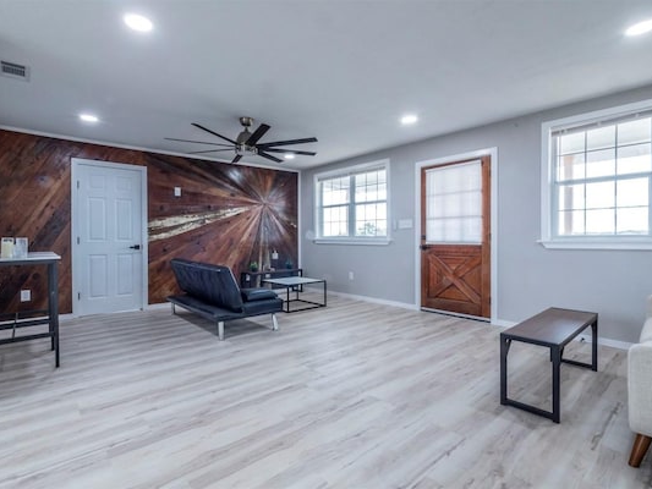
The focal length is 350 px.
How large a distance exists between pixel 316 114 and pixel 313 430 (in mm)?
3267

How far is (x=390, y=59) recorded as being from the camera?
282cm

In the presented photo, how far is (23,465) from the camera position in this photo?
1654 millimetres

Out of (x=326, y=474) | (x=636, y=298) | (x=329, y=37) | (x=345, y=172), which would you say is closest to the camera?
(x=326, y=474)

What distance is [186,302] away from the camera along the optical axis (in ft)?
14.6

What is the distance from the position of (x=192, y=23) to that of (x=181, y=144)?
320 cm

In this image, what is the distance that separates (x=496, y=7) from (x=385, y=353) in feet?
9.06

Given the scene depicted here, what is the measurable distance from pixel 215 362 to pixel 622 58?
4152 mm

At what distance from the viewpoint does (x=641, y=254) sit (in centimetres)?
349

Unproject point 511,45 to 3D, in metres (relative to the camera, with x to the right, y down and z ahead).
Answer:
(1.36, -1.46, 2.67)

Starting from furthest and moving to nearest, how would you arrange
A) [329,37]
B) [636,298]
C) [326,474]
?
[636,298], [329,37], [326,474]

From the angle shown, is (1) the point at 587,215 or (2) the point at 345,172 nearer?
(1) the point at 587,215

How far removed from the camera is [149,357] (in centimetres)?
317

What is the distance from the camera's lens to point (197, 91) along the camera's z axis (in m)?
3.30

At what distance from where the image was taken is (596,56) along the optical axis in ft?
9.43

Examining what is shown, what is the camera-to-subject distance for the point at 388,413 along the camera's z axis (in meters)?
2.23

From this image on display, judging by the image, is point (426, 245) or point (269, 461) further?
point (426, 245)

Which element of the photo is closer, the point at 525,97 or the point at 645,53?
the point at 645,53

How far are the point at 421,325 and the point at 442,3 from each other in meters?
3.34

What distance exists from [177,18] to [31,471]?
8.63 ft

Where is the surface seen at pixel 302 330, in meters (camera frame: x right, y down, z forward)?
(-0.28, 1.01, 4.13)

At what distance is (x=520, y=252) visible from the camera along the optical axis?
4290mm

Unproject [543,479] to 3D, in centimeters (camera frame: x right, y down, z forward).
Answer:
(99, 108, 167)
